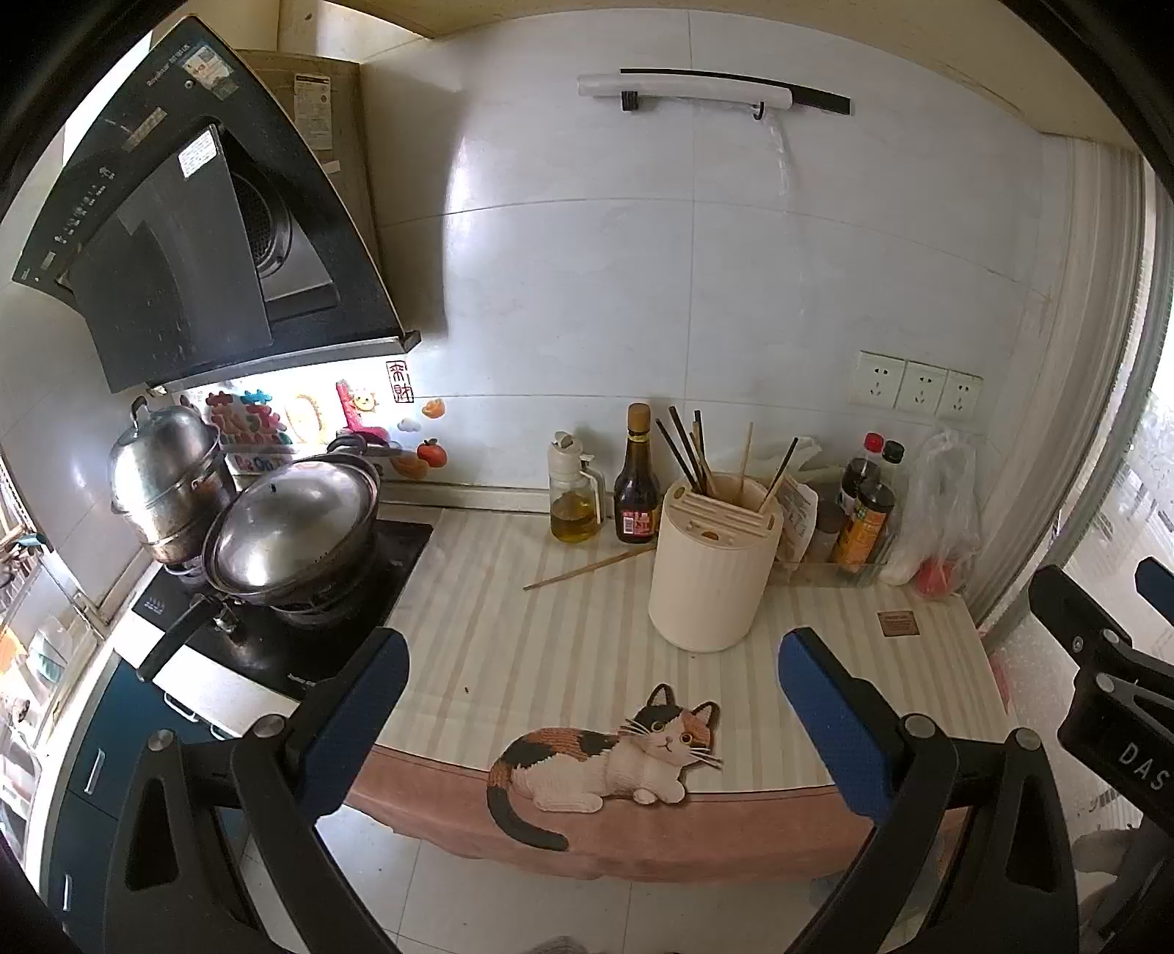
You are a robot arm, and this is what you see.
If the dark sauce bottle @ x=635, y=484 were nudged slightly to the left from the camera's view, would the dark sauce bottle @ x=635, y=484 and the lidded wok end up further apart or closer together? closer together
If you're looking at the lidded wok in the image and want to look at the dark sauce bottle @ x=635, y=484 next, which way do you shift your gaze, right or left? right
